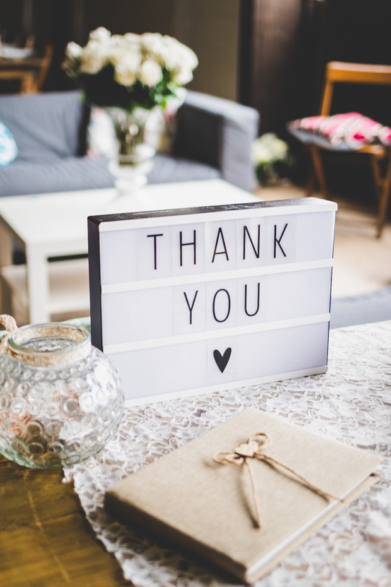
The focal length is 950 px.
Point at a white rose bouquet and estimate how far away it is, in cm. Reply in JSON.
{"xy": [129, 68], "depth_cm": 207.4}
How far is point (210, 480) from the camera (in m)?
0.941
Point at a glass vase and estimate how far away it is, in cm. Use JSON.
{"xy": [130, 149], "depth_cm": 216.2}
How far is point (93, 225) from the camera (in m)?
1.010
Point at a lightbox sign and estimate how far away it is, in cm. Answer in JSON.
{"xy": [211, 296], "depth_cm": 105.7}
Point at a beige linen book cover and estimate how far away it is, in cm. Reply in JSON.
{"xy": [227, 493], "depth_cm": 92.8}
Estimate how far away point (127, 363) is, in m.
1.043
